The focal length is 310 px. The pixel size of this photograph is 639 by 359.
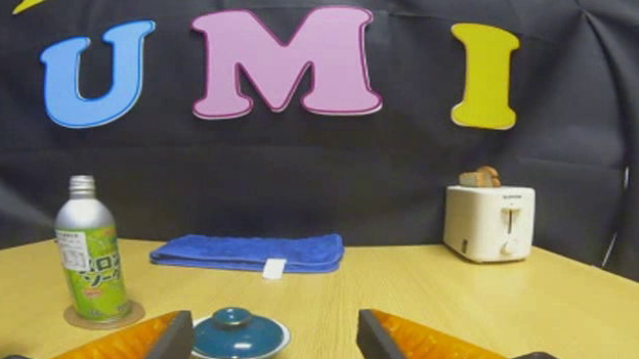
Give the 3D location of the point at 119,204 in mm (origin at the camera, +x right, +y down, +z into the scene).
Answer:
(-472, 55, 623)

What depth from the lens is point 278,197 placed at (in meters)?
0.643

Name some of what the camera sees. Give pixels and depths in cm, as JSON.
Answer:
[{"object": "lidded teacup", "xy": [239, 344], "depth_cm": 17.7}]

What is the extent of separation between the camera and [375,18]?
1.820 feet

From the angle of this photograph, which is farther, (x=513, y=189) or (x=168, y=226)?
(x=168, y=226)

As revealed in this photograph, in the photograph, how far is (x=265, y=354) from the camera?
6.98 inches

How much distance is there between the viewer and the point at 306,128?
2.002 feet

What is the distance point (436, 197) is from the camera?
656mm

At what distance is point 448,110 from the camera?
1.994ft

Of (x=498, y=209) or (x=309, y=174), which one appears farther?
(x=309, y=174)

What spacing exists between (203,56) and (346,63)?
0.289 meters

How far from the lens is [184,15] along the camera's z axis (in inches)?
20.70

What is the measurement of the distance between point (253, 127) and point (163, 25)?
348 mm

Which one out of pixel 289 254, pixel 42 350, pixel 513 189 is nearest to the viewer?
pixel 42 350

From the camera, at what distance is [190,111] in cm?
58.6

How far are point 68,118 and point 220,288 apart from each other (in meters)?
0.582

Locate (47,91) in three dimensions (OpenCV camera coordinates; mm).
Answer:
(-624, -274, 478)

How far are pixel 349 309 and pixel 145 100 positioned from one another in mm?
598
